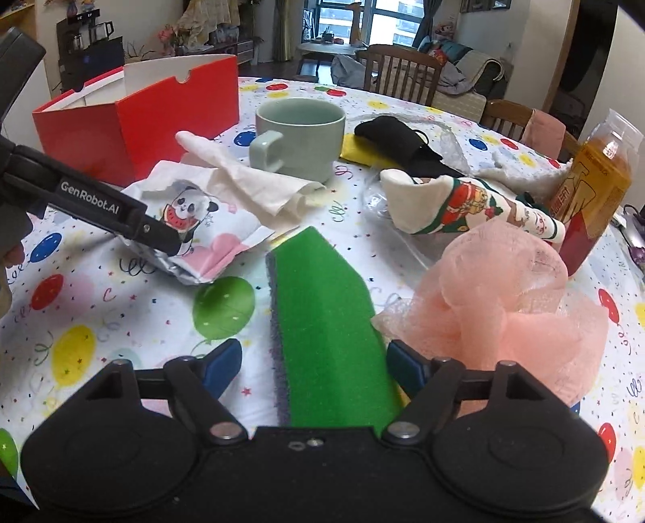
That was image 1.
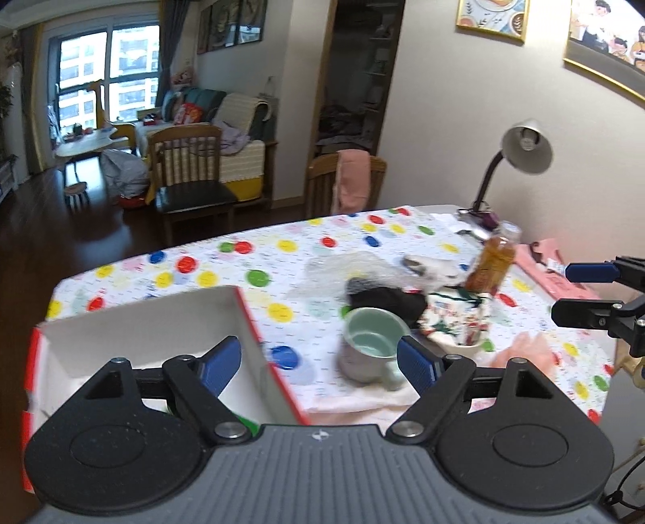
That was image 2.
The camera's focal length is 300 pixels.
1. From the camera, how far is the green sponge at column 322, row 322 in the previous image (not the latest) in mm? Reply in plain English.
In camera coordinates, the green sponge at column 322, row 322 in the previous image (not the latest) has a depth of 140 mm.
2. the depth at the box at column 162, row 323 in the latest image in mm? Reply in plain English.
The depth at the box at column 162, row 323 in the latest image is 335 mm.
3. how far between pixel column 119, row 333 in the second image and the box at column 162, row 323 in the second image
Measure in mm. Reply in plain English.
The Euclidean distance from pixel column 119, row 333 in the second image to the box at column 162, row 323 in the second image measures 59 mm.
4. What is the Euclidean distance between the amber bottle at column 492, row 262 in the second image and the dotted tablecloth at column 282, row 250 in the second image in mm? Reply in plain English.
A straight line from the amber bottle at column 492, row 262 in the second image to the dotted tablecloth at column 282, row 250 in the second image would be 415 mm long.
